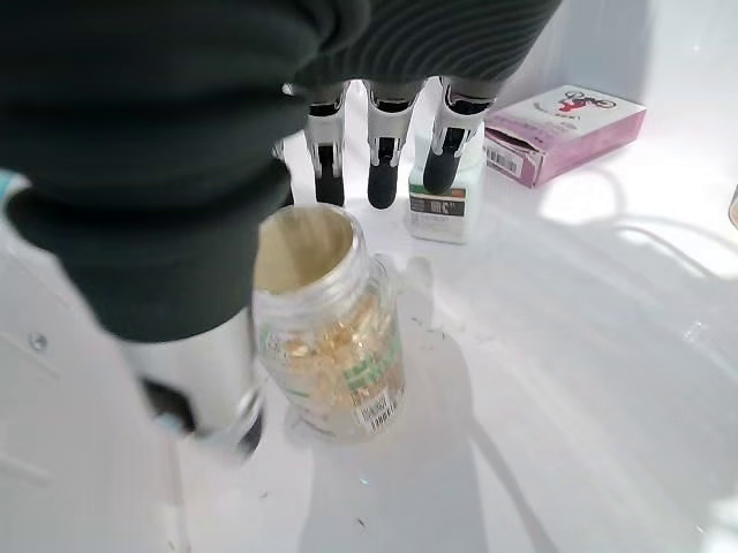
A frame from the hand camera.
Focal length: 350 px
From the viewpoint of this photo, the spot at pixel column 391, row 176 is 13.9cm away.
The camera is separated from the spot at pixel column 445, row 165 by 13.2cm.
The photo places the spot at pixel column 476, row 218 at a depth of 21.9cm.
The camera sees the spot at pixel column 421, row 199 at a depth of 21.7cm.
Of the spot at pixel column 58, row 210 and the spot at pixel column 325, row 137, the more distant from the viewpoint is the spot at pixel column 325, row 137.
